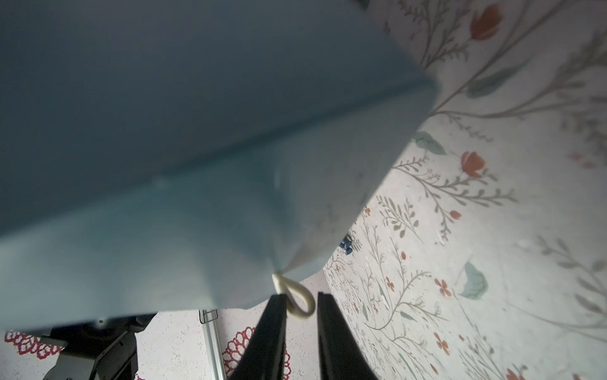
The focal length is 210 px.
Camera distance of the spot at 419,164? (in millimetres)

I'd estimate 136 mm.

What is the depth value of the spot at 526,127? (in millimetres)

78 mm or so.

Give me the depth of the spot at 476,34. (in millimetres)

Around 84 mm.

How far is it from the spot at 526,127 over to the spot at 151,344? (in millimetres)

Close to 895 mm.

